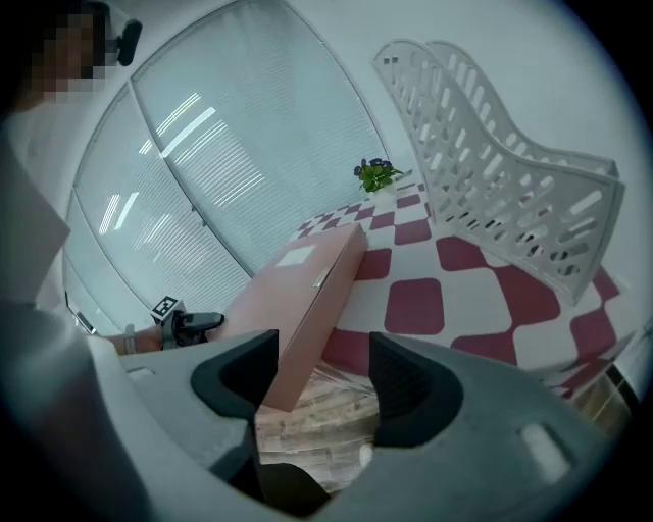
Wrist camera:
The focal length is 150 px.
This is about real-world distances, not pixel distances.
From pixel x=344, y=371 to pixel x=430, y=216 it is 32.7 cm.
Seen from the camera, pixel x=332, y=277 lies at a depth of 21.2 cm.
From the viewpoint of this photo, pixel x=195, y=298 is 90.8 cm away.
Between pixel x=363, y=317 and pixel x=430, y=216, the nearer to the camera turns out to be pixel x=363, y=317.
